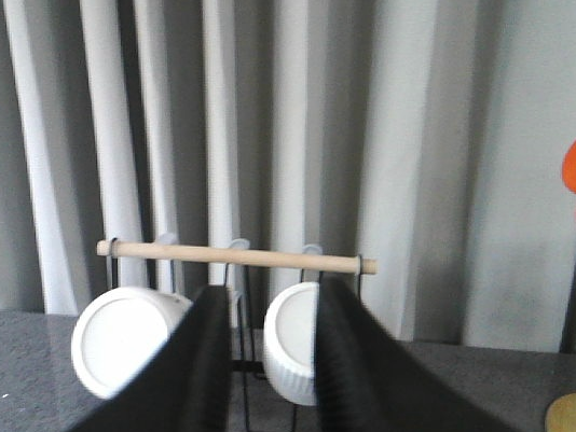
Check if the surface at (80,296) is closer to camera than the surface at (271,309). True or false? False
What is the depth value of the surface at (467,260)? Close to 65 cm.
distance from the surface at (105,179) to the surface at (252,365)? Around 26 cm.
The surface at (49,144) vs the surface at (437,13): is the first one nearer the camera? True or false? False
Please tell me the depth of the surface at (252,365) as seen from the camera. Roughly 59 cm from the viewpoint.
